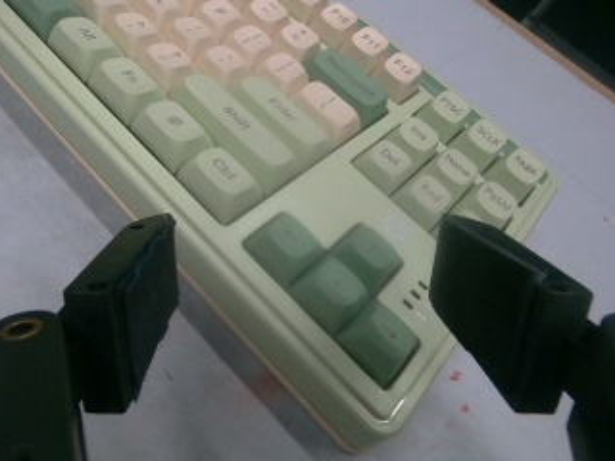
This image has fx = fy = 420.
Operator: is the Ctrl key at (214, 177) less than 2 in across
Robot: Yes.
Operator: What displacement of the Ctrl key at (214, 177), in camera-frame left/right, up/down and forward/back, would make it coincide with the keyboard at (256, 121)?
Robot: Right: 0.5 in / up: 0.8 in / forward: 0.7 in.
